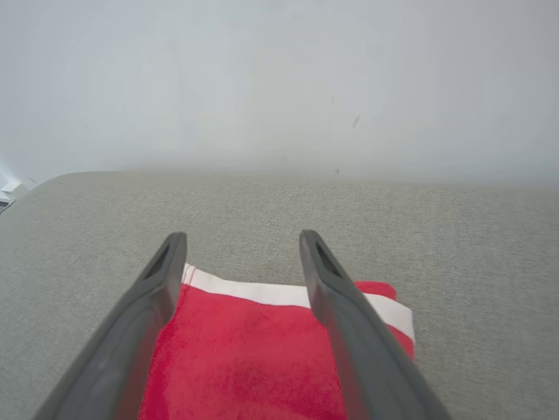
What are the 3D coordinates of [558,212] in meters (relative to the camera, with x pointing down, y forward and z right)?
(0.002, 0.248, 0.230)

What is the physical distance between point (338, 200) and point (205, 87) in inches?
11.79

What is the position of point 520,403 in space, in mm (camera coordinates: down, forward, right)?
(103, 150, 130)

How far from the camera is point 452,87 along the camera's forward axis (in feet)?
1.217

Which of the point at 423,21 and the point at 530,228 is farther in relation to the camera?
the point at 423,21

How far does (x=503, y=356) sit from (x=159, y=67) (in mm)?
539

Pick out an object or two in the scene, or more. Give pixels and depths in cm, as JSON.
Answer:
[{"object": "garment", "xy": [241, 361], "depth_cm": 15.0}]

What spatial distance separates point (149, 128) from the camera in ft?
1.807

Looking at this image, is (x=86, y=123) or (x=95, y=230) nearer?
(x=95, y=230)

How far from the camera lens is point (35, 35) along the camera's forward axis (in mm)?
482

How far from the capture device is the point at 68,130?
24.45 inches

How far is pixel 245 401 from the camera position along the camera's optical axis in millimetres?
138

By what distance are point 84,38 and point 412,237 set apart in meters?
0.575

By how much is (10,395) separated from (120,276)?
0.129 meters

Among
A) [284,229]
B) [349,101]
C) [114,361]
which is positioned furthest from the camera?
[349,101]

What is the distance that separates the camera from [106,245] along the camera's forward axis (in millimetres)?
308

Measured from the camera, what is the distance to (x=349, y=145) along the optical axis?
458mm

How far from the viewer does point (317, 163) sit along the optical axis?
1.621 feet
